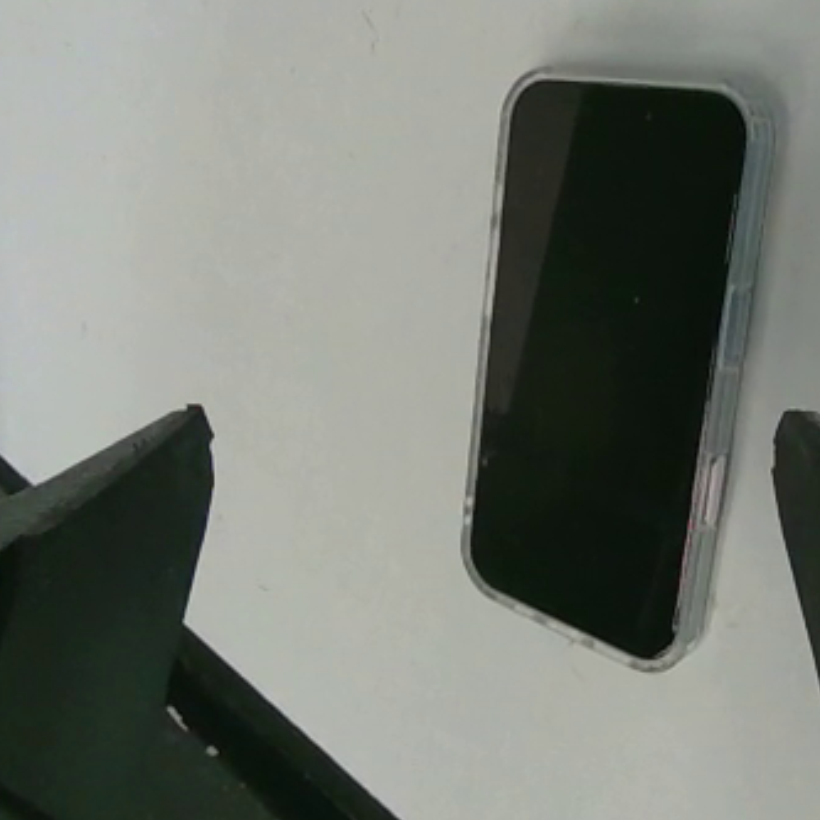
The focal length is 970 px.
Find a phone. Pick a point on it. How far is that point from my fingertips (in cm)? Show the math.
Where the fingertips would meet: pixel (493, 428), depth ≈ 14.9 cm
Phone: pixel (629, 178), depth ≈ 23.9 cm
Ahead = object depth − fingertip depth = 23.9 − 14.9 = 9.0 cm
Right of the fingertips ≈ 3.3 cm
Down from the fingertips ≈ -5.2 cm
Straight-line distance = √(ahead² + right² + down²) = √(9.0² + 3.3² + (-5.2)²) = 10.9 cm
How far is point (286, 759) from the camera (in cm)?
37.2
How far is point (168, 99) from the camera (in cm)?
37.9
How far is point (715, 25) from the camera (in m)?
0.233
